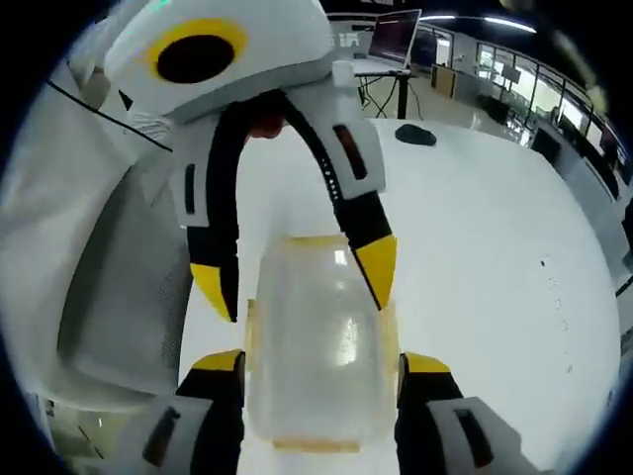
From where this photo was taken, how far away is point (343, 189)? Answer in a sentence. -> It's 9.3 cm away.
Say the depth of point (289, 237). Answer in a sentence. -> The camera is 29.2 cm from point (289, 237).
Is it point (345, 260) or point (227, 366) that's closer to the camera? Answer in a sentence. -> The closer one is point (227, 366).
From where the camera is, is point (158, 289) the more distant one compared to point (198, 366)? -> Yes.
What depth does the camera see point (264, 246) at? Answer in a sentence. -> The camera is 29.0 cm from point (264, 246).
